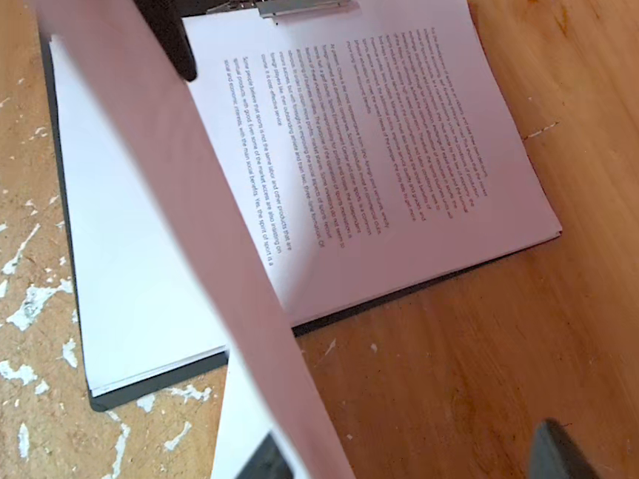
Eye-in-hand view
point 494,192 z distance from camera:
343 mm
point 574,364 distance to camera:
318 mm
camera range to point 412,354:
317 mm
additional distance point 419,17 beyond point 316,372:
65 mm
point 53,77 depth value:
353 mm
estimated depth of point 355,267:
324 mm
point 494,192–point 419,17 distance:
148 mm
